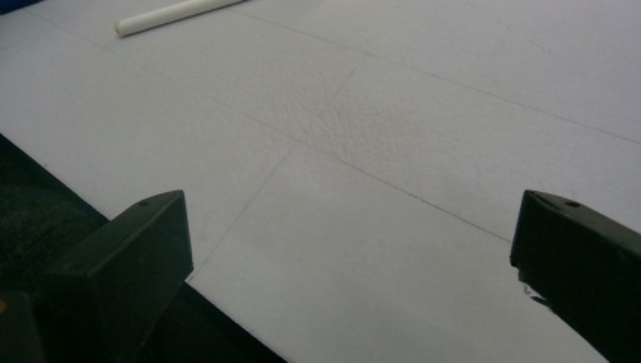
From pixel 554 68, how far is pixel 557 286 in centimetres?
20.4

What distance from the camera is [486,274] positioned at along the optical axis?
16.3 centimetres

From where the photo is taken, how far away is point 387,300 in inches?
6.40

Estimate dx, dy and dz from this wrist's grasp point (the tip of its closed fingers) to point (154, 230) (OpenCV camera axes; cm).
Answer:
(-4.6, 0.3, -3.9)

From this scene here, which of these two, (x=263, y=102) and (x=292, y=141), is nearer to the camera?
(x=292, y=141)

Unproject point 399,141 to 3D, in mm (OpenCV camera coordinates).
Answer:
(51, -26, 207)

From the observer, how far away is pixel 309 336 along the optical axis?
0.159 metres

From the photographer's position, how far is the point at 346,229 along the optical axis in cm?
18.3

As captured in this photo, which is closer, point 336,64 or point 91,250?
point 91,250

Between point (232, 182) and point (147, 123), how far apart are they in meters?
0.093

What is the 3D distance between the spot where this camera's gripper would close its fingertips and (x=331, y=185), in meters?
0.086

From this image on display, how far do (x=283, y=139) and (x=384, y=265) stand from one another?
0.104 m

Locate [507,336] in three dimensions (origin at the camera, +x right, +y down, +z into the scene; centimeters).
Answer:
(8.6, 7.1, 14.9)

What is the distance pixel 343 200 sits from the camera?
19.2 centimetres

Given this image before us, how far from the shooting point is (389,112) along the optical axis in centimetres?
21.9

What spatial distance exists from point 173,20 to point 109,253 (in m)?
0.302

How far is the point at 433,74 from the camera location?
23.0 cm

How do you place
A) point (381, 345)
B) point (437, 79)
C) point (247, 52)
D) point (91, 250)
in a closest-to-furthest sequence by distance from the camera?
1. point (91, 250)
2. point (381, 345)
3. point (437, 79)
4. point (247, 52)

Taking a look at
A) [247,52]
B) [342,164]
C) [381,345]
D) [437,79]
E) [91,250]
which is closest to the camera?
[91,250]

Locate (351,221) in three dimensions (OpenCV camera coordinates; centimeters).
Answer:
(1.8, 2.2, 18.5)

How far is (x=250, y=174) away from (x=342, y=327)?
0.106 metres

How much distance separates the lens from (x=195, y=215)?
200 mm

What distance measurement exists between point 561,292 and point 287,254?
0.129 m

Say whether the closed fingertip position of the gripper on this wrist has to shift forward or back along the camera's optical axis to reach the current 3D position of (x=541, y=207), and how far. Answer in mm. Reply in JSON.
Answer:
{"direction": "back", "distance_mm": 32}

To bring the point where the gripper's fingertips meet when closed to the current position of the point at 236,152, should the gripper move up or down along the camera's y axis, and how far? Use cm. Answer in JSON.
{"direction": "up", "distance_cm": 2.8}

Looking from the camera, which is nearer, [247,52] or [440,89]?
[440,89]

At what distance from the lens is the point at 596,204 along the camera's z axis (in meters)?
0.173
